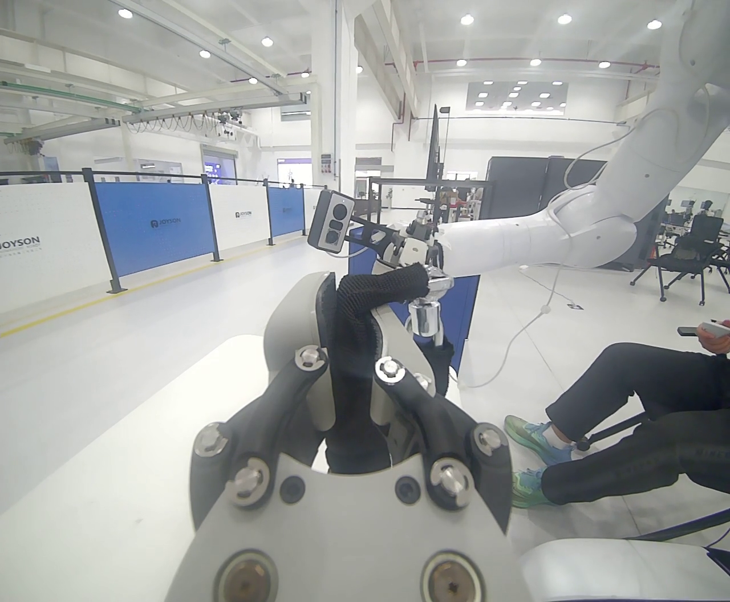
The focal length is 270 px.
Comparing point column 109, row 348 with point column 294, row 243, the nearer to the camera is point column 109, row 348.
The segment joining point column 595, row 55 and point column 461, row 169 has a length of 297 cm.
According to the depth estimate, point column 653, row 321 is 234 cm from the camera.
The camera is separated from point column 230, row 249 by 423 cm.
